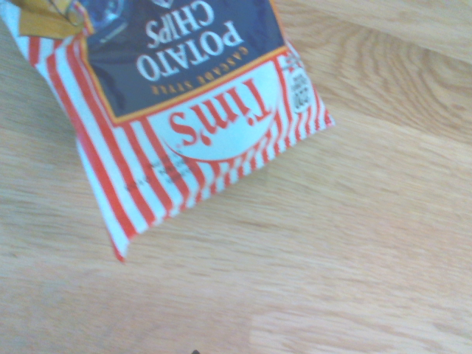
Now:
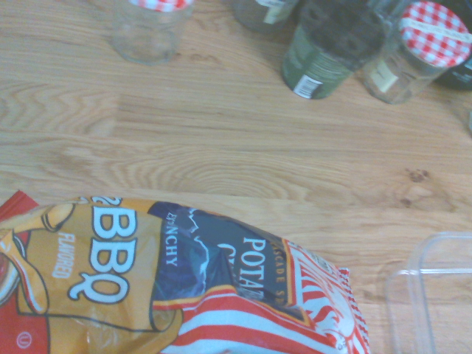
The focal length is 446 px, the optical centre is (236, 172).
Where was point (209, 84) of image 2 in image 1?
out of view
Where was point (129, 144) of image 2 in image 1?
out of view
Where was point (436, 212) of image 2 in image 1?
out of view
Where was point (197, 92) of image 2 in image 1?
out of view
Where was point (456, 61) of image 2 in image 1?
out of view
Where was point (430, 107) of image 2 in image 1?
out of view
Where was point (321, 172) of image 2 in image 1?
out of view
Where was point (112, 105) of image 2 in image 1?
out of view
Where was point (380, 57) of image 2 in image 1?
out of view
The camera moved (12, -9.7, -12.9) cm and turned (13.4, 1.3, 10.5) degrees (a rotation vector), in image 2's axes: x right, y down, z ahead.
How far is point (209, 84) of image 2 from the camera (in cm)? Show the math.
Match in image 1: out of view, so can't triangulate
Estimated depth ≈ 48.6 cm
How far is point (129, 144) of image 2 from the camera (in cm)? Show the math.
Match in image 1: out of view, so can't triangulate
Estimated depth ≈ 43.1 cm
